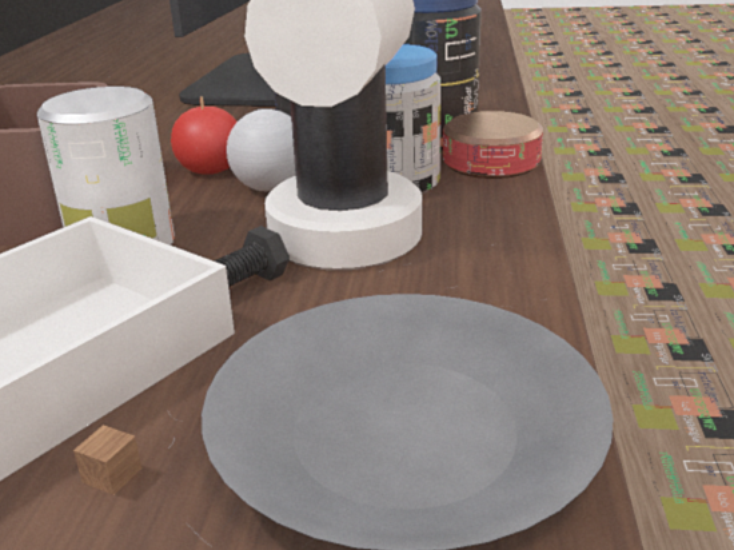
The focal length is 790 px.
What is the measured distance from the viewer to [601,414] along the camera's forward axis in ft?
1.160

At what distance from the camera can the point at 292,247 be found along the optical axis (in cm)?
53.0

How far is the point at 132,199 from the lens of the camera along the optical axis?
0.521 metres

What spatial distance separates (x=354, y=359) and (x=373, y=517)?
116 mm

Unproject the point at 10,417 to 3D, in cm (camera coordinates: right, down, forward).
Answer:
(-16.2, 6.5, 35.6)

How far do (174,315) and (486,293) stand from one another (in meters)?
0.194

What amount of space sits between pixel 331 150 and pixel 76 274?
18.4cm

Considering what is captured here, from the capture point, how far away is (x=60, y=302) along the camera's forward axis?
498 millimetres

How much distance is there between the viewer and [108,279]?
20.52 inches

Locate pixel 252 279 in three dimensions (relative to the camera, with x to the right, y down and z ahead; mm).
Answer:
(-76, 3, 523)

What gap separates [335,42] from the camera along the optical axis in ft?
1.513

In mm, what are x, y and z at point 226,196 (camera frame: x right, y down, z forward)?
(-117, -65, 650)

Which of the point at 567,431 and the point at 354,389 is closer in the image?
the point at 567,431

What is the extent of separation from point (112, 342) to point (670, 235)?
1.836 metres

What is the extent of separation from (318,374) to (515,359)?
103 millimetres

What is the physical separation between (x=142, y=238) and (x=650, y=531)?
95.2 centimetres

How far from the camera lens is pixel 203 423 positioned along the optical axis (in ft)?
1.164

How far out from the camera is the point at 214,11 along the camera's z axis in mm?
774

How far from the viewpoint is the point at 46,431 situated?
374 mm
